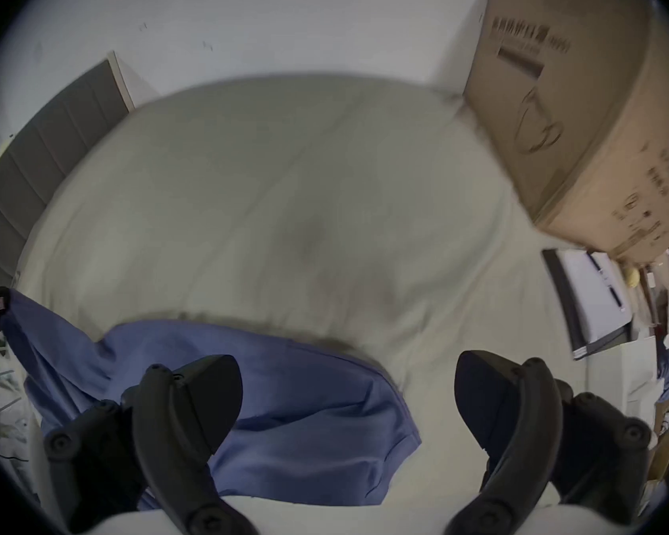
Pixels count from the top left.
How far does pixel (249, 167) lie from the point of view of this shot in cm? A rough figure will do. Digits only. 29
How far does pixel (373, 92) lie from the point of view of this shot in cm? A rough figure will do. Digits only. 45
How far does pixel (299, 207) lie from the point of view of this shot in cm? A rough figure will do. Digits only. 26
